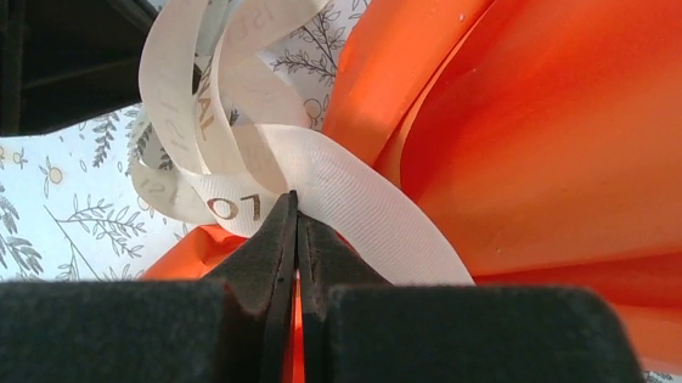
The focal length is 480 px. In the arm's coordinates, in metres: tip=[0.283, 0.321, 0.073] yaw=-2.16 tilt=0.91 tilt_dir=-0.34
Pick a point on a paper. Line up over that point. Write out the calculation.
Paper: at (520, 74)
Going straight down, the gripper lands at: (340, 190)
Error right in the image ≈ 0.070 m
Error up in the image ≈ 0.045 m
Image right, in the arm's axes = (cos(yaw), sin(yaw)) = (cos(-2.16), sin(-2.16)) = (-0.556, -0.831)
Image up, in the arm's axes = (-sin(yaw), cos(yaw)) = (0.831, -0.556)
Move = error right × image right + error up × image up = 0.070 × (-0.556, -0.831) + 0.045 × (0.831, -0.556) = (-0.002, -0.083) m
New position = tip + move = (0.283, 0.321) + (-0.002, -0.083) = (0.281, 0.238) m
Distance to move = √((-0.002)² + (-0.083)²) = 0.083 m
Lined up to begin with (within 0.02 m)? 0.083 ≥ 0.02, so no
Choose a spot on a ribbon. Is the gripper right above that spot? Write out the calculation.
Ribbon: at (387, 208)
Going straight down, the gripper lands at: (340, 190)
Error right in the image ≈ 0.030 m
Error up in the image ≈ 0.002 m
Image right, in the arm's axes = (cos(yaw), sin(yaw)) = (cos(-2.16), sin(-2.16)) = (-0.556, -0.831)
Image up, in the arm's axes = (-sin(yaw), cos(yaw)) = (0.831, -0.556)
Move = error right × image right + error up × image up = 0.030 × (-0.556, -0.831) + 0.002 × (0.831, -0.556) = (-0.015, -0.026) m
New position = tip + move = (0.283, 0.321) + (-0.015, -0.026) = (0.268, 0.295) m
Distance to move = √((-0.015)² + (-0.026)²) = 0.030 m
Lined up (within 0.02 m)? 0.030 ≥ 0.02, so no
